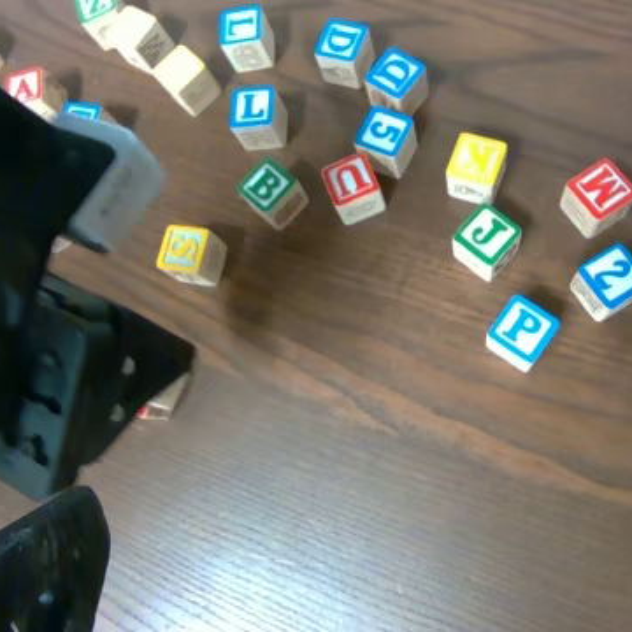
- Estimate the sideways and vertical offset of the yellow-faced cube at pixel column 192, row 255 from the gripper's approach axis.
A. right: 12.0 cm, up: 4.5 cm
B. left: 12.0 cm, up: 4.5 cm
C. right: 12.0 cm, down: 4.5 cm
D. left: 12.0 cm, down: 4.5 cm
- D.
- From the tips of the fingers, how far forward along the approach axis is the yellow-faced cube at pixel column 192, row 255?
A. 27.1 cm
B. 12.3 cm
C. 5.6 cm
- A.
